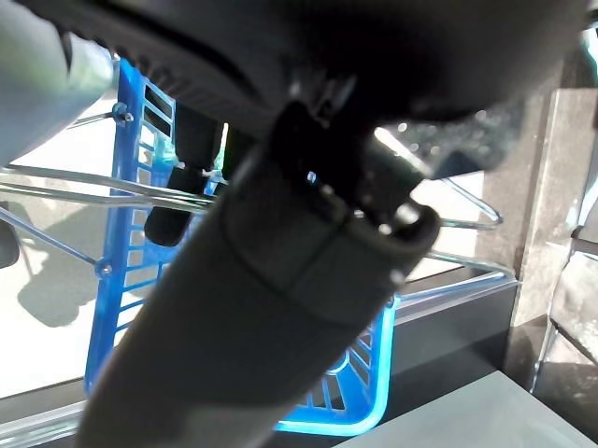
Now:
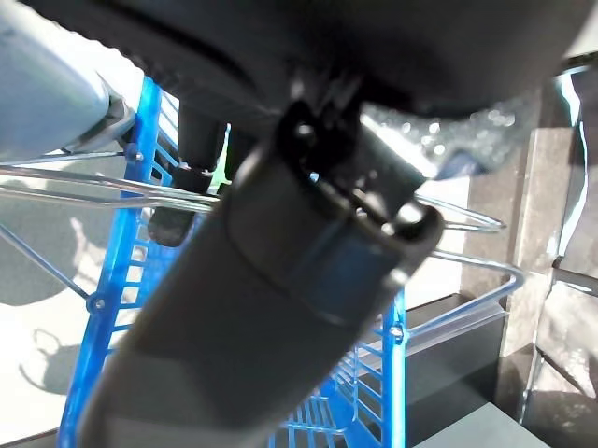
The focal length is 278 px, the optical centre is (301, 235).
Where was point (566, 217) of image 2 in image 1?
[589, 184]
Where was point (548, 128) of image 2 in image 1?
[571, 88]
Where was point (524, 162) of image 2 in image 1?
[544, 126]
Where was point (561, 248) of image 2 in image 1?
[581, 218]
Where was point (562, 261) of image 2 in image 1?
[581, 231]
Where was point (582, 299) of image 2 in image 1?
out of view
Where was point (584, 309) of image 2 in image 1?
out of view
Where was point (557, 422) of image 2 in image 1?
[568, 393]
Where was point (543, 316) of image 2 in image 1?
[559, 287]
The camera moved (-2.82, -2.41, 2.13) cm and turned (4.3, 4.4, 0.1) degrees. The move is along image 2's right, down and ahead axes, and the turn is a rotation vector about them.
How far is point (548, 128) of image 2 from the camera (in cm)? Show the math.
Same point in image 1: (571, 88)
Lens distortion: too large to triangulate
Estimated depth ≈ 59.3 cm
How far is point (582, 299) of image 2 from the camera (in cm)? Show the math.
Same point in image 1: out of view, so can't triangulate
Estimated depth ≈ 70.2 cm
